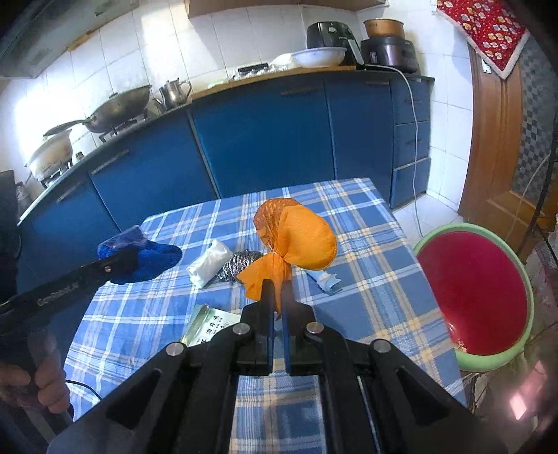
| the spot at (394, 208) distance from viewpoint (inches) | 44.2 |
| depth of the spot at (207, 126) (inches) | 22.1 |
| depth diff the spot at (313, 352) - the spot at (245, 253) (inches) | -7.5 |
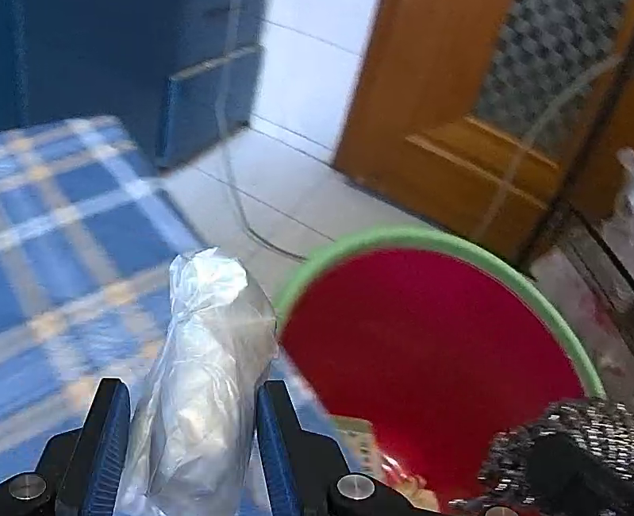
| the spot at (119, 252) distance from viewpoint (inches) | 9.3 |
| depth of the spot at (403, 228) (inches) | 13.5 |
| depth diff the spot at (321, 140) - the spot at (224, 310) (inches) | 49.4 |
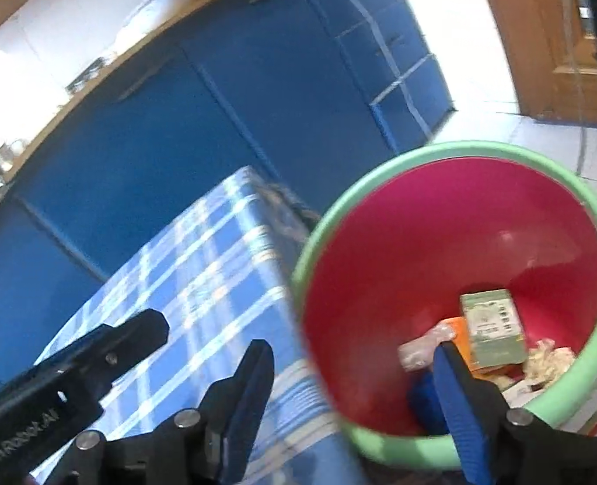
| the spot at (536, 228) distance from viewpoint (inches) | 10.0 |
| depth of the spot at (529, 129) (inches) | 38.2 |
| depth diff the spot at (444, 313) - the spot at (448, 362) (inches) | 11.3 |
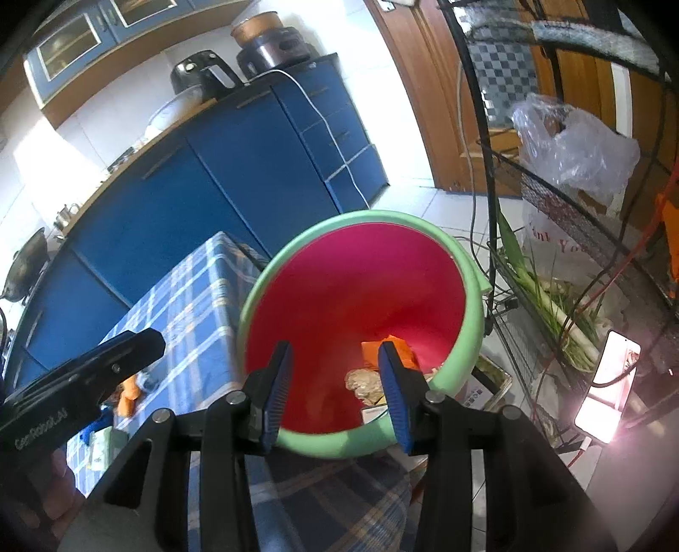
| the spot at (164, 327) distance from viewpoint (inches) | 11.6 |
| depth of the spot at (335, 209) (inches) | 44.3 |
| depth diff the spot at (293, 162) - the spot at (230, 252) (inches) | 20.9 |
